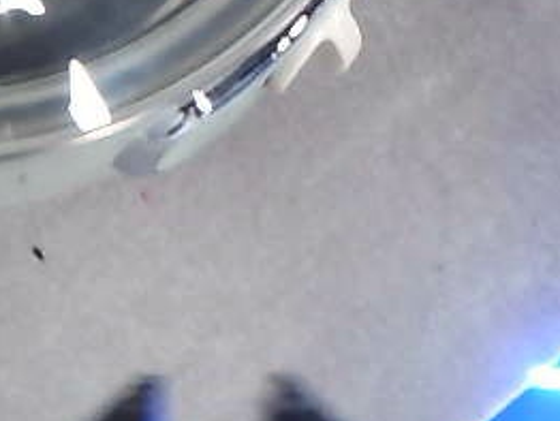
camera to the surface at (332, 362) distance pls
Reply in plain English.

Roughly 0.360 meters from the viewpoint.

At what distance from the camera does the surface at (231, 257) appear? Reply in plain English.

Looks like 0.353 meters.

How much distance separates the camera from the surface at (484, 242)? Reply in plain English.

I'd say 0.375 meters.

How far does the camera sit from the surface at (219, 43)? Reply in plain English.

0.219 meters.

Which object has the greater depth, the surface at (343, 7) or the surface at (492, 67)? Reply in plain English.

The surface at (492, 67) is more distant.

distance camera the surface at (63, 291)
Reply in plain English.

The camera is 0.338 meters from the surface at (63, 291).

